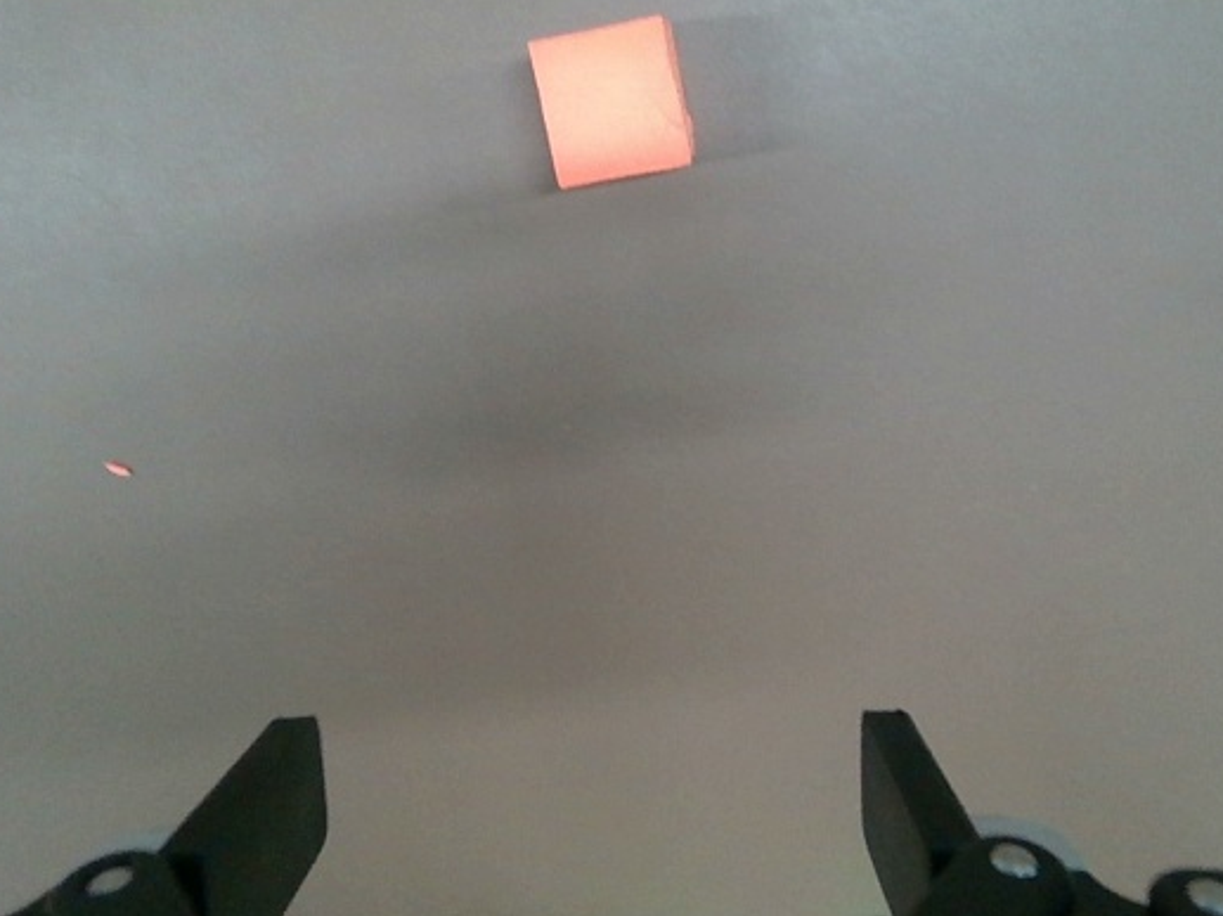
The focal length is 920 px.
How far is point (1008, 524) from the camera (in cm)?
50.3
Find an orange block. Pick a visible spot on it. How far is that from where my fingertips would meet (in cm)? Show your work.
Where the fingertips would meet: pixel (593, 727), depth: about 16.4 cm
Orange block: pixel (609, 81), depth: about 39.7 cm
Ahead = object depth - fingertip depth = 39.7 - 16.4 = 23.3 cm
Right of the fingertips: about -0.9 cm
Down from the fingertips: about -19.5 cm
Total distance = sqrt(ahead^2 + right^2 + down^2) = sqrt(23.3^2 + (-0.9)^2 + (-19.5)^2) = 30.4 cm
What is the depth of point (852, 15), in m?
0.427
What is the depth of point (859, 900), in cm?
59.9
